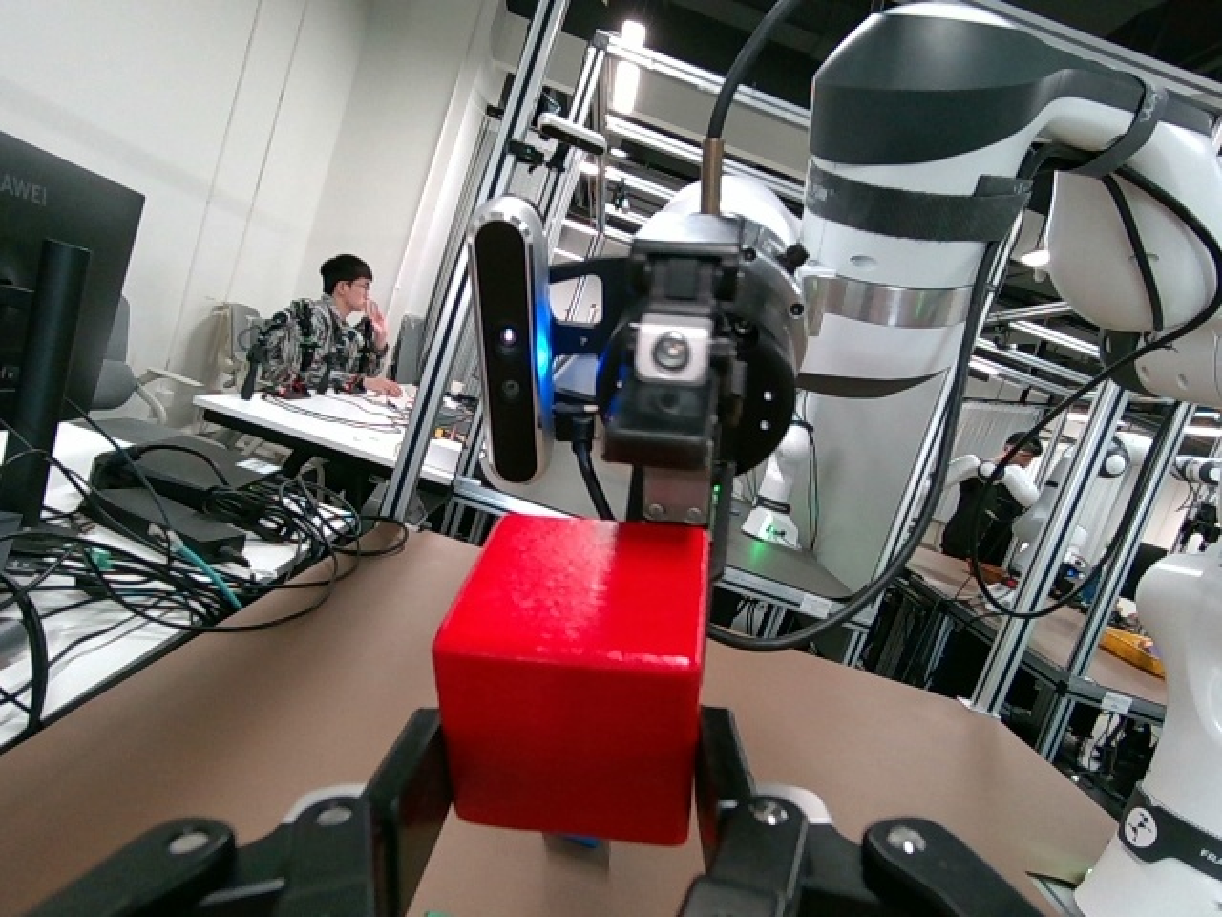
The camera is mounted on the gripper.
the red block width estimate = 48mm
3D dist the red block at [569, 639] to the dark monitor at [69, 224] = 996mm
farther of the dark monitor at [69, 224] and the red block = the dark monitor
